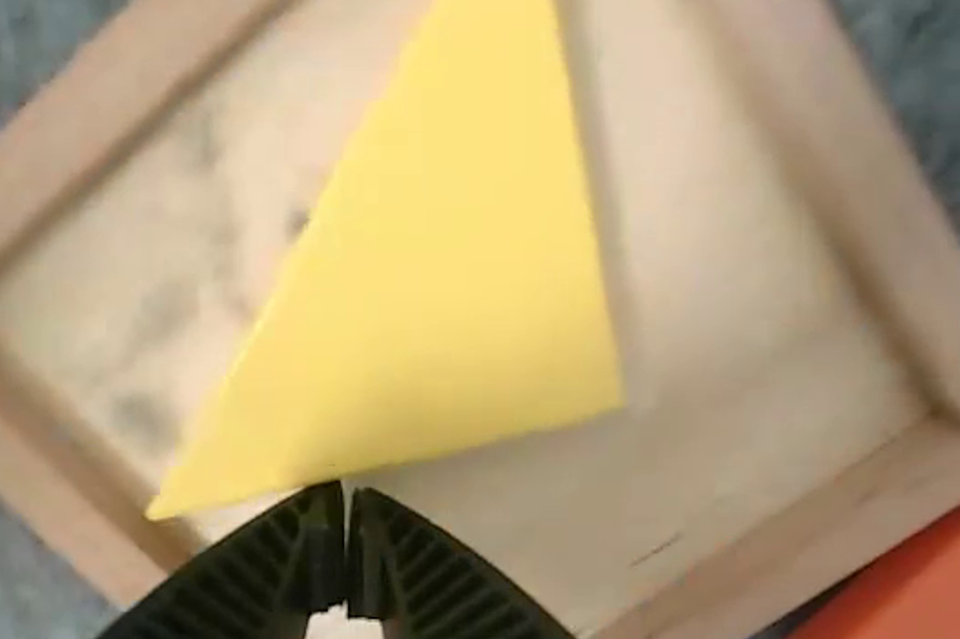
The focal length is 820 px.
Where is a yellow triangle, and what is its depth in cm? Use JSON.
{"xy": [432, 324], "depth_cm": 11.4}
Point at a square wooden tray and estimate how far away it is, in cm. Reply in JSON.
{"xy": [51, 319], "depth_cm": 11.4}
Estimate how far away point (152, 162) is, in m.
0.108
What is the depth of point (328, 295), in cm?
11.2
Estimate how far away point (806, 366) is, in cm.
12.2
